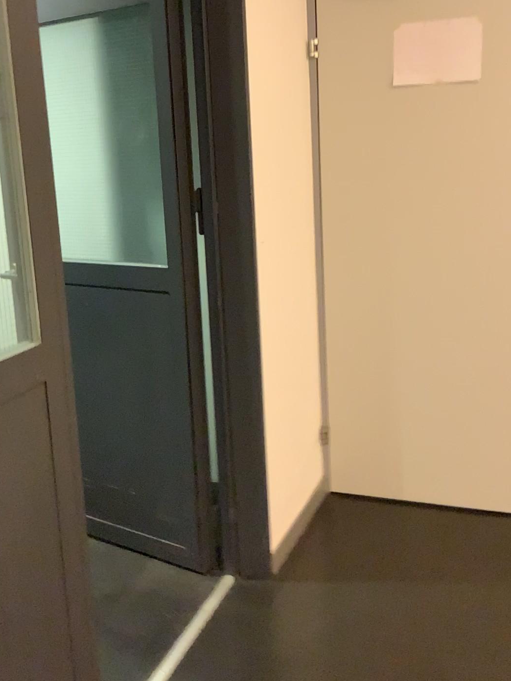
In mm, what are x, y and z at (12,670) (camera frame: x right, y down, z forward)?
(-472, 640, 1558)

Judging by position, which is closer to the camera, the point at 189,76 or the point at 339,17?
the point at 189,76

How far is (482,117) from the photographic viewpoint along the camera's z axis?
270 centimetres

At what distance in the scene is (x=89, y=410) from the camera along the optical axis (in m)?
2.80

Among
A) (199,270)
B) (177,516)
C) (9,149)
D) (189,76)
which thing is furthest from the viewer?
(177,516)

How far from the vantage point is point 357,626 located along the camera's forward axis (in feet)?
7.75

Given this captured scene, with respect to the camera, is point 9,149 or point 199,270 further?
point 199,270

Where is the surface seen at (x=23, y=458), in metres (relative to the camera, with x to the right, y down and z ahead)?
(-0.46, 0.23, 1.57)

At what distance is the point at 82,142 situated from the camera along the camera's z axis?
8.49 ft

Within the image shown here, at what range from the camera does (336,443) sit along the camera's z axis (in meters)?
3.19

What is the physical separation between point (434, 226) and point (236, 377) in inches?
37.6

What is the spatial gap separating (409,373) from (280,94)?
115cm

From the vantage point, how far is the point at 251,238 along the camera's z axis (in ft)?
7.92

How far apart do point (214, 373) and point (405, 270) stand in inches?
34.9

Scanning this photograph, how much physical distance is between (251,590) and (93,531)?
65 cm

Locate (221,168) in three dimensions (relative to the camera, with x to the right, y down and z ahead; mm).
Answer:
(-101, -520, 2341)

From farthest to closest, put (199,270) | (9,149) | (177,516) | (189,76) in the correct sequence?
(177,516) > (199,270) > (189,76) > (9,149)

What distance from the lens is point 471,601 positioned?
2473 mm

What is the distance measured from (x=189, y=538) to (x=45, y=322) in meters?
1.31

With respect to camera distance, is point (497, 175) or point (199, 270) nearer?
point (199, 270)

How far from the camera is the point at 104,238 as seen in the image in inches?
103

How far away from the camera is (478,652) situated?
7.34 feet

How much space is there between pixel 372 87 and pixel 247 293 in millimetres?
953
